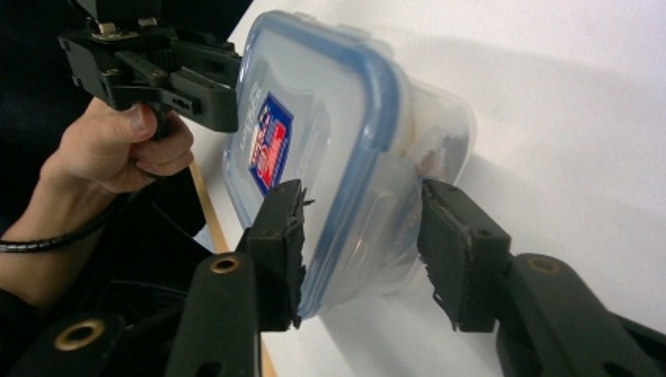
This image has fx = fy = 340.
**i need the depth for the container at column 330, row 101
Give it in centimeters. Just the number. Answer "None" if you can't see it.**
10

